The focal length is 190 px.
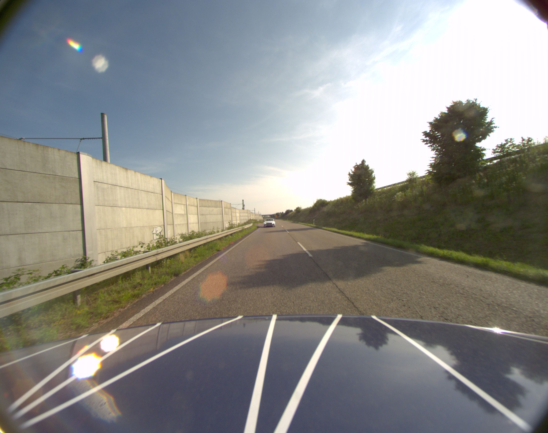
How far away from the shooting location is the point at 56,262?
266 inches

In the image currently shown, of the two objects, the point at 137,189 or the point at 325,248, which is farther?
the point at 137,189

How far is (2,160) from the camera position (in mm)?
5808

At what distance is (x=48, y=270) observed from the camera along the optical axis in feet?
21.5

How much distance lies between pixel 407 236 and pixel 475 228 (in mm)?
3315

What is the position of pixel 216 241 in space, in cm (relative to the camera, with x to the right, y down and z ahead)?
(-349, 134, 1147)

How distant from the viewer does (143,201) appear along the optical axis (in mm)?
10874

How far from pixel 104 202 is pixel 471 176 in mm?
21866

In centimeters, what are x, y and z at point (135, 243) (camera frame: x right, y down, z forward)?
(-731, 129, 1005)

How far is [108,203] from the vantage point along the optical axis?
8657 millimetres

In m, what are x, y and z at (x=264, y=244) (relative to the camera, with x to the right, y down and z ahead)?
(-0.66, 1.60, 12.07)

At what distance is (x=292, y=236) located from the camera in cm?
1617

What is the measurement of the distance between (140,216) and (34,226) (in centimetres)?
426

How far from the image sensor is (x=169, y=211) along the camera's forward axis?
1491 cm

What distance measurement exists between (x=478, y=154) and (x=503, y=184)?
5.61 m

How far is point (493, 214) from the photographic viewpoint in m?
8.73

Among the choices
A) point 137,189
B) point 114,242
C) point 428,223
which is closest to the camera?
point 114,242

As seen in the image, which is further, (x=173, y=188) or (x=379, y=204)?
(x=379, y=204)

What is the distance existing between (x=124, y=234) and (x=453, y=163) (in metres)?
21.9

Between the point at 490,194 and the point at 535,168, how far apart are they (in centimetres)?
176

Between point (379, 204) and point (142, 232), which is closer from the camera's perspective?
point (142, 232)

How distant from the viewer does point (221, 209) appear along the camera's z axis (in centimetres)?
2789

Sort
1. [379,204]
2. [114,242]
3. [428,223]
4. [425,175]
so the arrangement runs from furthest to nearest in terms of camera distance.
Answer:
[379,204] > [425,175] > [428,223] > [114,242]
